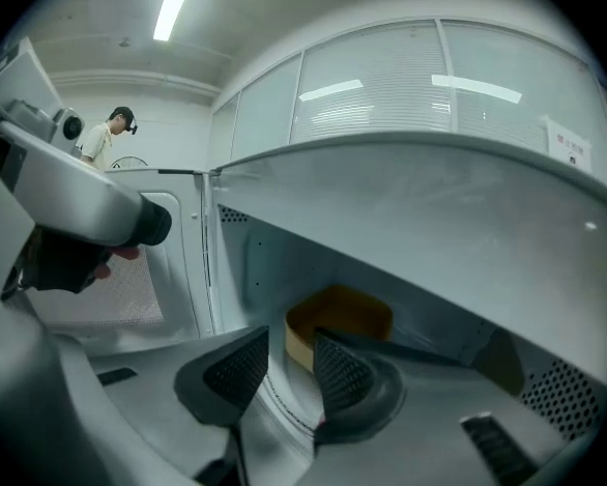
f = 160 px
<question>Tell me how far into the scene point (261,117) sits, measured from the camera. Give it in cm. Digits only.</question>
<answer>127.1</answer>
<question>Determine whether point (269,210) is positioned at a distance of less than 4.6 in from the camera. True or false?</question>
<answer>true</answer>
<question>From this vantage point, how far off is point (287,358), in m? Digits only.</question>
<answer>0.169</answer>
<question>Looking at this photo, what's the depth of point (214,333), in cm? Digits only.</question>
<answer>18.0</answer>
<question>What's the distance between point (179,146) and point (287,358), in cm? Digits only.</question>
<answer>323.8</answer>
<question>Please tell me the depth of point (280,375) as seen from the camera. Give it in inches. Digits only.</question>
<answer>5.8</answer>
